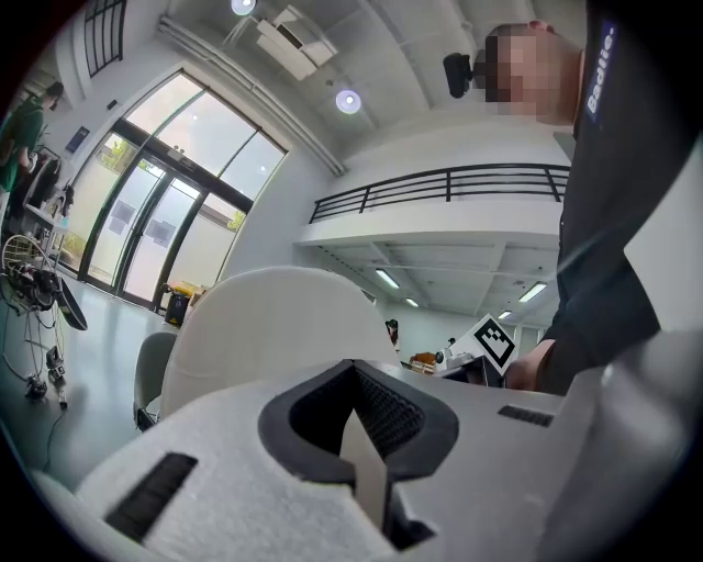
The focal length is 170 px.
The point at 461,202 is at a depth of 1.704 meters.
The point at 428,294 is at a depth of 5.114 meters.
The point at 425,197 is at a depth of 2.244 meters.
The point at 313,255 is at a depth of 4.162 meters.
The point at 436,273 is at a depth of 3.487 meters.
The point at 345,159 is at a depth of 4.060 meters.
